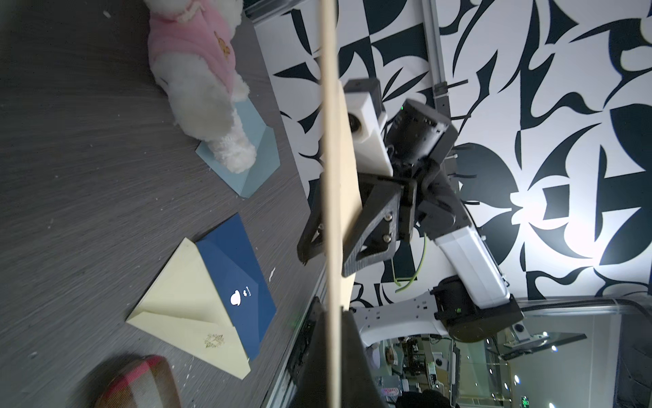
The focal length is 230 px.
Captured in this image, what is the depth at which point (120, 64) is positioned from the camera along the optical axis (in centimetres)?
28.7

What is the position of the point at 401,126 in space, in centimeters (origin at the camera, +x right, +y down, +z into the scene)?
(7.5, -7.0, 24.5)

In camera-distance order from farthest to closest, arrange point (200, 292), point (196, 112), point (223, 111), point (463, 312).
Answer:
point (463, 312)
point (200, 292)
point (223, 111)
point (196, 112)

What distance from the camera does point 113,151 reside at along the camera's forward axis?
0.262m

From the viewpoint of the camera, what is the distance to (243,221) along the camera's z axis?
17.54 inches

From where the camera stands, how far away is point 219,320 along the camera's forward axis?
35.1 centimetres

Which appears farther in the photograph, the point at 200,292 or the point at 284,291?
the point at 284,291

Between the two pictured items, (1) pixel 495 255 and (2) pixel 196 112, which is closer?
(2) pixel 196 112

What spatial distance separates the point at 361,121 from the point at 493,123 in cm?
62.3

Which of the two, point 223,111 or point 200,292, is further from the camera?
point 200,292

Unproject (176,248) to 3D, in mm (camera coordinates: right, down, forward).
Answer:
(-213, 67, 311)

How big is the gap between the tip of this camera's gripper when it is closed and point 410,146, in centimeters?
20.1

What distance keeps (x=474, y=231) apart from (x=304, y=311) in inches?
18.43

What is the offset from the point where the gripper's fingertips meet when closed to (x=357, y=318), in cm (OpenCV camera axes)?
(5.7, 20.9, 42.3)

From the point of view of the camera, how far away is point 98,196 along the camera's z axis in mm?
243

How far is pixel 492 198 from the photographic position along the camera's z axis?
67.2 centimetres

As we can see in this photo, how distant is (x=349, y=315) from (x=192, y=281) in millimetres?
318

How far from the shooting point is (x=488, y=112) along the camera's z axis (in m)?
0.610

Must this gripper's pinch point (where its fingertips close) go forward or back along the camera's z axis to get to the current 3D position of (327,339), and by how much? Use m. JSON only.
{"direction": "back", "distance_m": 0.022}

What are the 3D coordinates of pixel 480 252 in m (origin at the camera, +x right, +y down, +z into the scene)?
(0.210, 0.074, 0.323)

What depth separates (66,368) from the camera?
202 mm

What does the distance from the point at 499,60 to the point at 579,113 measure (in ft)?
0.766

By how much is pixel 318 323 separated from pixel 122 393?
10.32 inches

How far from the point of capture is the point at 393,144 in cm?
25.4

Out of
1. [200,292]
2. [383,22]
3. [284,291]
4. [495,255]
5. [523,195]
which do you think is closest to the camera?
[200,292]

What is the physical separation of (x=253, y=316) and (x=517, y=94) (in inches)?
30.66

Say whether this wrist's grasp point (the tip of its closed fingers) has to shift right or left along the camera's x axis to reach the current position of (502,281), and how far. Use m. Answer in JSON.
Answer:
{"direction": "right", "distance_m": 0.267}
